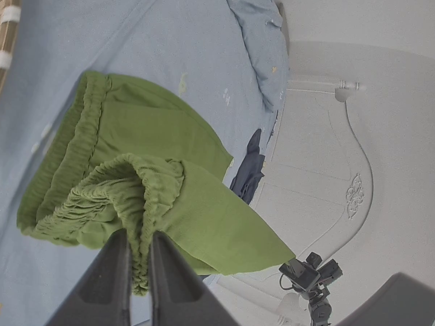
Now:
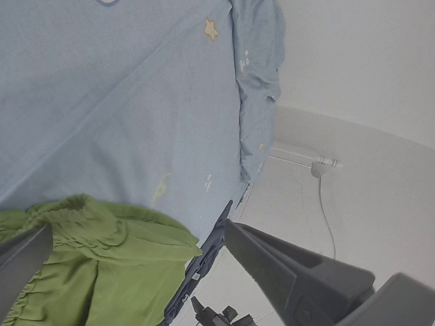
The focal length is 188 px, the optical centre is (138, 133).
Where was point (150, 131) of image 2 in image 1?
[164, 37]
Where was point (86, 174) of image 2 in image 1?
[130, 59]
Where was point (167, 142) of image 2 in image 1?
[179, 47]
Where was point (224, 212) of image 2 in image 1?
[254, 138]
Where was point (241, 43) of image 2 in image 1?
out of view
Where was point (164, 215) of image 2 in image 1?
[191, 108]
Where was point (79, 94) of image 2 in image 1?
[118, 11]
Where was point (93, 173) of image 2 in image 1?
[134, 59]
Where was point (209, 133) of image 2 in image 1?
[215, 49]
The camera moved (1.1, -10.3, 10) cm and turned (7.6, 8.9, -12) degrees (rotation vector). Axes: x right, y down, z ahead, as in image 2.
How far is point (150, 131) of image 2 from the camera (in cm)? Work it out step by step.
In image 1: (164, 37)
Lens distortion: too large to triangulate
Depth by eye ≈ 19.4 cm
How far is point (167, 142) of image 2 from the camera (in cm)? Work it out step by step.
In image 1: (179, 47)
Lens distortion: too large to triangulate
Depth by eye ≈ 22.4 cm
